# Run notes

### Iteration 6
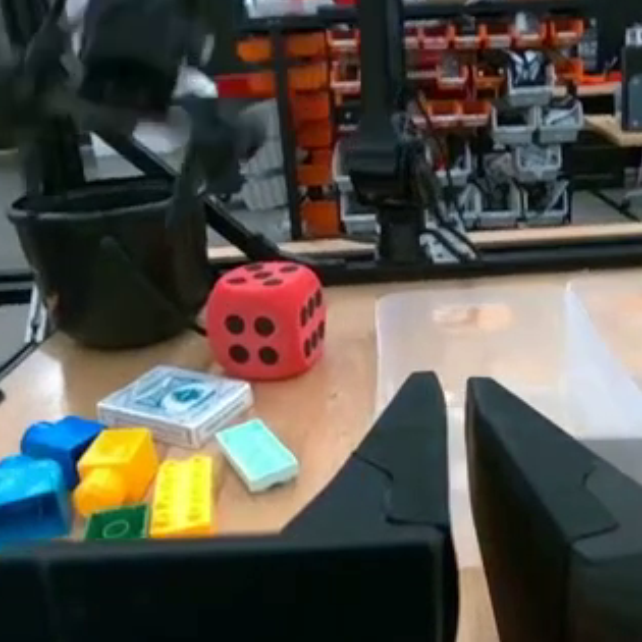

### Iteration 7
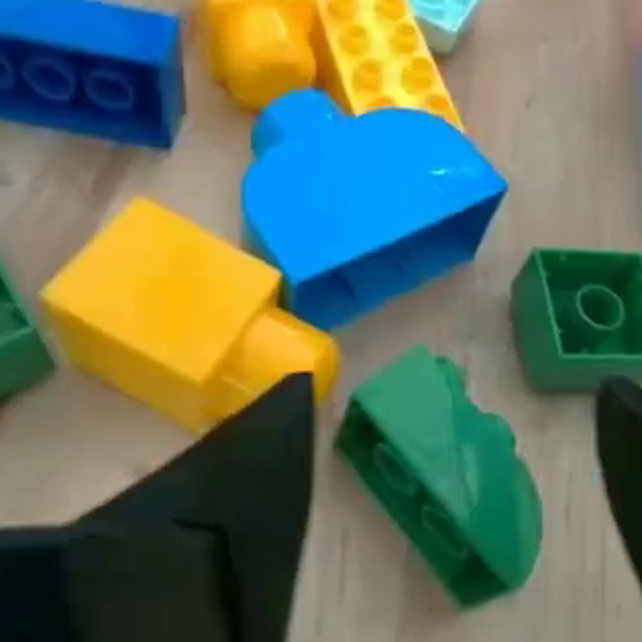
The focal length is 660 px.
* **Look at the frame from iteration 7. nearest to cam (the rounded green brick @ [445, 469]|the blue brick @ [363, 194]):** the rounded green brick
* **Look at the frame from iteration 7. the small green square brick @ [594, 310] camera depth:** 167 mm
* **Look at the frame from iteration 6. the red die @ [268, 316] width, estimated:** 97 mm
